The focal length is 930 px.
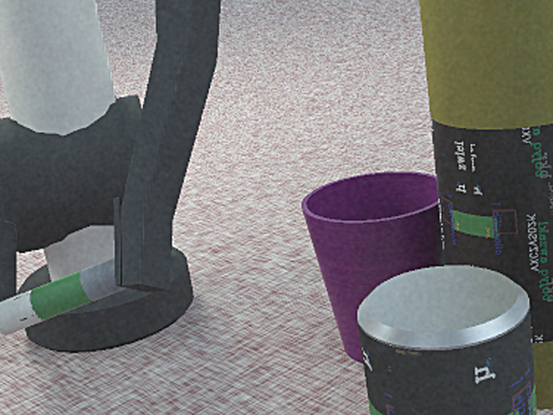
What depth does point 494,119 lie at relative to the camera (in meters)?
0.437

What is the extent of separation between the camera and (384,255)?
0.519 metres

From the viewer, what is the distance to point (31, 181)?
606mm

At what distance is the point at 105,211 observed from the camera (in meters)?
0.623

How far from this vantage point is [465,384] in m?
0.327

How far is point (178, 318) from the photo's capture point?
0.662 m
